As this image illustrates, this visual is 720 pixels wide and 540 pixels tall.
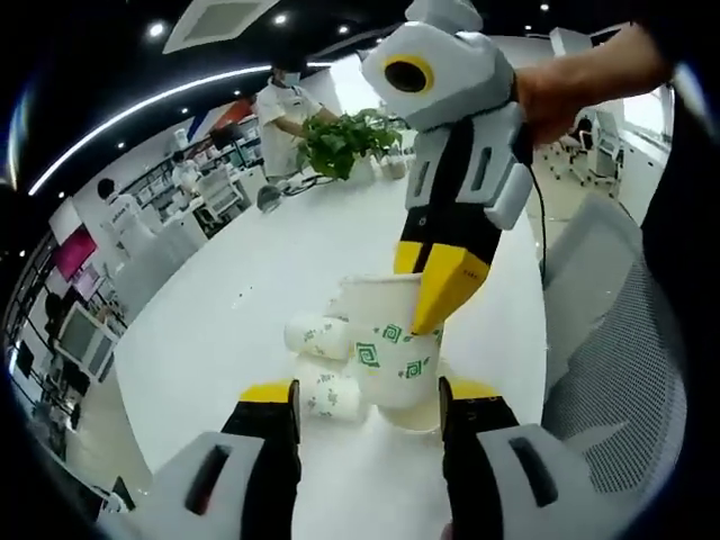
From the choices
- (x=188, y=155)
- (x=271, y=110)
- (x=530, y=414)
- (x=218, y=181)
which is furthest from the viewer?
(x=188, y=155)

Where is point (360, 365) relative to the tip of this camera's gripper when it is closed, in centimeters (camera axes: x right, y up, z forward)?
(0.0, -0.5, 0.7)

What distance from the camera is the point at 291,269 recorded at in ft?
1.76

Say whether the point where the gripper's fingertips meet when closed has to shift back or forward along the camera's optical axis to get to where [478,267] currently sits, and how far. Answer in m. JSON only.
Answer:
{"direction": "back", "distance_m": 0.023}

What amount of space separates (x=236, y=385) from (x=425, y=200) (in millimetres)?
390

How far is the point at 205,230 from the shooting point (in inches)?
97.58

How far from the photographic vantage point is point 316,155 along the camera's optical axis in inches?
29.72

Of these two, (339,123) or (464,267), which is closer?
(464,267)

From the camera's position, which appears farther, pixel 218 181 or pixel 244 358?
pixel 218 181

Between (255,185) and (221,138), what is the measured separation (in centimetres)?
128.7

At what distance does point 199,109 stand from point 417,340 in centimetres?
632.4

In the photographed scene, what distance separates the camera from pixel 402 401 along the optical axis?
0.12m

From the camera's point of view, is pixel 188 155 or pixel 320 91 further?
pixel 320 91

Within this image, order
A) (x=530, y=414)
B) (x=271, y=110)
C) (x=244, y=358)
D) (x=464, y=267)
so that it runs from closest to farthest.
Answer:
(x=464, y=267) → (x=530, y=414) → (x=244, y=358) → (x=271, y=110)

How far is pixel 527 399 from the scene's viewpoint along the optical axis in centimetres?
20.1

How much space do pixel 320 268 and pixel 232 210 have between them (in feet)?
9.01

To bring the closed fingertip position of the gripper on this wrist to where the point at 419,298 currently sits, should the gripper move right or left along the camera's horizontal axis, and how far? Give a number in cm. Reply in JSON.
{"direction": "right", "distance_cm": 2.8}

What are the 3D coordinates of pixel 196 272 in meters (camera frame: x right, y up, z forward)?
(-0.606, -0.012, 0.697)

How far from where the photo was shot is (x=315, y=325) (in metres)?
0.31

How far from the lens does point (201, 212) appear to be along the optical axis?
233.8cm

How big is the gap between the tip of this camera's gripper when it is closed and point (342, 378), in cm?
14.5

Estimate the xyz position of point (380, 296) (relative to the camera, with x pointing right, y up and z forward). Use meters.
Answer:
(0.008, -0.013, 0.116)

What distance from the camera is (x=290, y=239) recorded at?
0.66 m

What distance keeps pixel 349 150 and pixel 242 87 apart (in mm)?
5825

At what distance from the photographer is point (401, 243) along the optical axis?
0.14m

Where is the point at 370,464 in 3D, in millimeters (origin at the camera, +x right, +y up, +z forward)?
(6, -218, 200)

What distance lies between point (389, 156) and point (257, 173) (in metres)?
2.71
